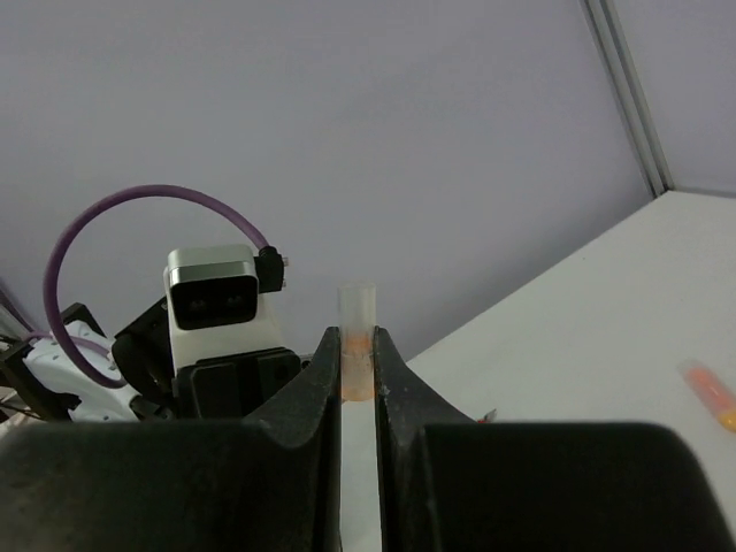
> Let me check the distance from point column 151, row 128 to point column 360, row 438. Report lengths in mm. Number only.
543
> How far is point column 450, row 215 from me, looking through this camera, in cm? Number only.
76
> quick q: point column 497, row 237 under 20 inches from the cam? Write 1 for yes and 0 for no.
0
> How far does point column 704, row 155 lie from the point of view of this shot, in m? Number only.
0.69
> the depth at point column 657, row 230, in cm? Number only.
68
